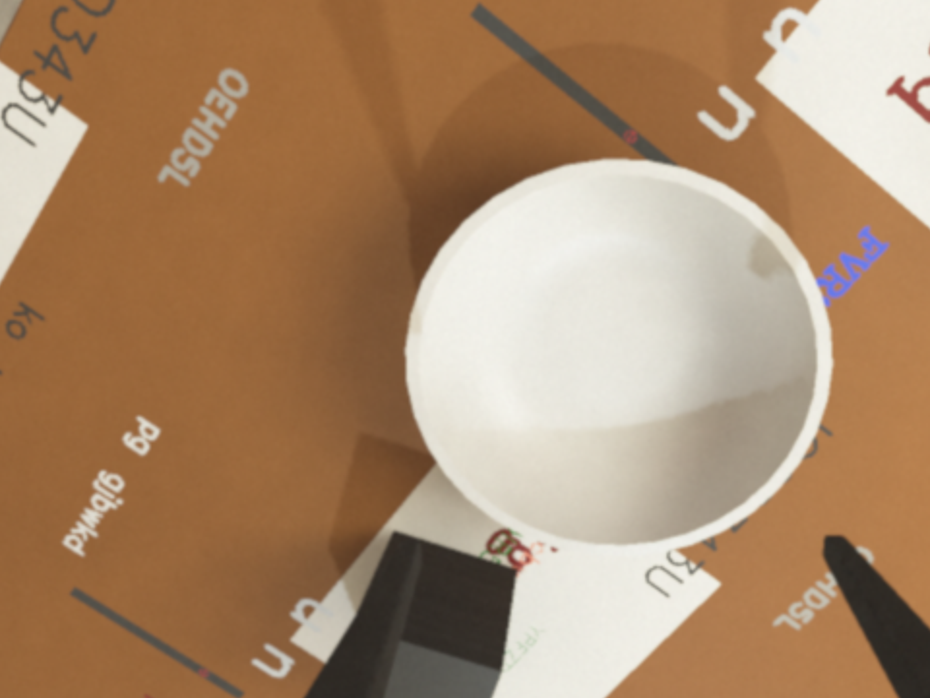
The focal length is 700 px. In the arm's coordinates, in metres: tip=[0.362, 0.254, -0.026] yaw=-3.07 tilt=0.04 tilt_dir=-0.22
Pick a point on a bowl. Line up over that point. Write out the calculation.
Bowl: pixel (619, 357)
Going straight down, the gripper lands at: (611, 409)
Offset right in the picture ≈ 0.002 m
Offset up in the picture ≈ 0.015 m
Picture right, in the arm's axes = (cos(yaw), sin(yaw)) = (cos(-3.07), sin(-3.07)) = (-0.997, -0.072)
Picture up, in the arm's axes = (-sin(yaw), cos(yaw)) = (0.072, -0.997)
Move = offset right * picture right + offset up * picture up = 0.002 * (-0.997, -0.072) + 0.015 * (0.072, -0.997) = (-0.001, -0.015) m
Goal = tip + move = (0.362, 0.254) + (-0.001, -0.015) = (0.361, 0.239) m
Distance to move = sqrt((-0.001)^2 + (-0.015)^2) = 0.015 m
Lined up before moving (within 0.02 m)? 0.015 < 0.02, so yes
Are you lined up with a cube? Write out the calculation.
Cube: pixel (444, 652)
Going straight down, the gripper lands at: (611, 409)
Offset right in the picture ≈ -0.040 m
Offset up in the picture ≈ -0.047 m
Picture right, in the arm's axes = (cos(yaw), sin(yaw)) = (cos(-3.07), sin(-3.07)) = (-0.997, -0.072)
Picture up, in the arm's axes = (-sin(yaw), cos(yaw)) = (0.072, -0.997)
Move = offset right * picture right + offset up * picture up = -0.040 * (-0.997, -0.072) + (-0.047) * (0.072, -0.997) = (0.036, 0.050) m
Goal = tip + move = (0.362, 0.254) + (0.036, 0.050) = (0.398, 0.304) m
Distance to move = sqrt(0.036^2 + 0.050^2) = 0.062 m
Lined up (within 0.02 m)? 0.062 >= 0.02, so no
